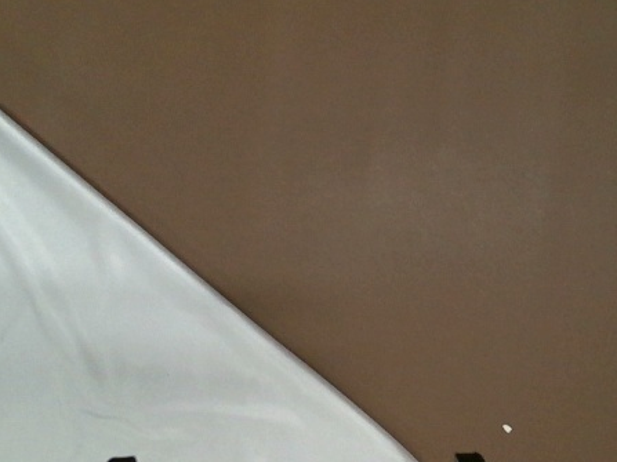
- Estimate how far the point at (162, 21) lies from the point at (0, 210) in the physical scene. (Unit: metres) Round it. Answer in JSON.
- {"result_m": 0.26}
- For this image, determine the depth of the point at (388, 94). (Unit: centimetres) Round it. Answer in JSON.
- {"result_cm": 56}
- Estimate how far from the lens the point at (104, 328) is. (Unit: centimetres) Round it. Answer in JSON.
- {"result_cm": 57}
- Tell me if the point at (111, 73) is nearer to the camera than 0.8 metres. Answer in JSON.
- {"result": true}
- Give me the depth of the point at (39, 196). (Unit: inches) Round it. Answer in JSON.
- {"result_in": 22}
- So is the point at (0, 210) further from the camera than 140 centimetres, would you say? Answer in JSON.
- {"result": false}
